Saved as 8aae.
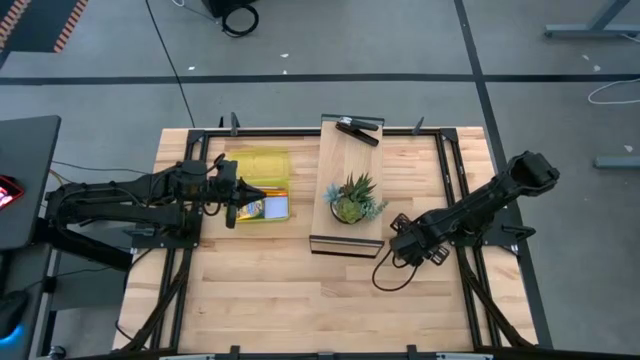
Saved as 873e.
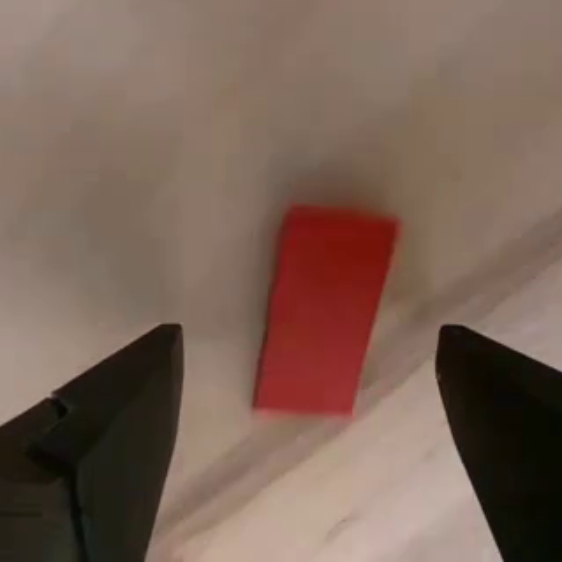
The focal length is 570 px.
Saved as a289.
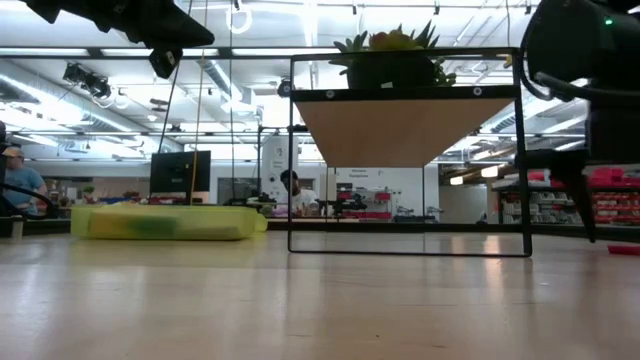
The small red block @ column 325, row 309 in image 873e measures 21 mm across.
